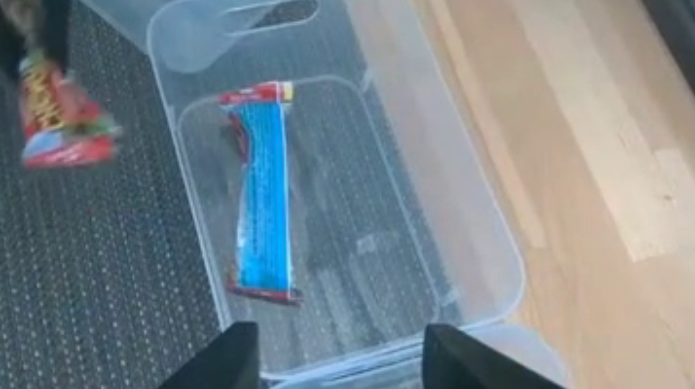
Q1. Is the robot's tool lined up with the long blue bar located at column 265, row 191, allowing 0.02 meters of error? (Y/N)
A1. N

Q2. How far should I advance the hand so its fingertips are level with the long blue bar located at column 265, row 191? Use meters.
A2. about 0.244 meters

